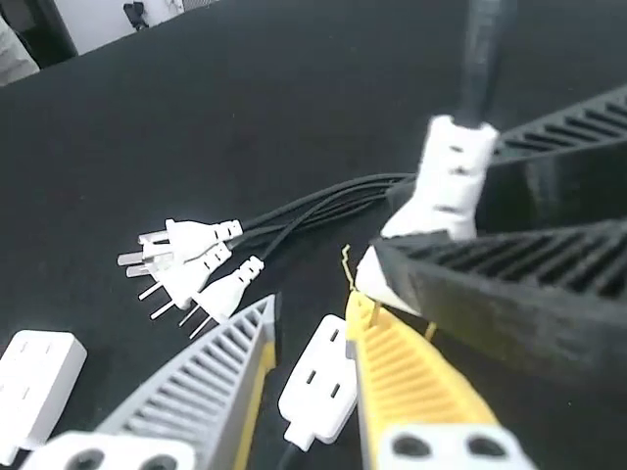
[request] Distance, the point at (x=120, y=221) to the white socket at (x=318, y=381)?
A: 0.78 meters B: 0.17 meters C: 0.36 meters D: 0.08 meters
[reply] B
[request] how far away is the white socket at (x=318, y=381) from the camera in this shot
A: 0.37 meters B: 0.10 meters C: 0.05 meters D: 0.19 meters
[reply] D
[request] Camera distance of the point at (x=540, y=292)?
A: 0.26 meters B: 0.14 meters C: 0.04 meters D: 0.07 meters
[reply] D
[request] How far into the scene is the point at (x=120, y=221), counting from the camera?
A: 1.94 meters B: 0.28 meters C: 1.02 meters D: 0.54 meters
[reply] B
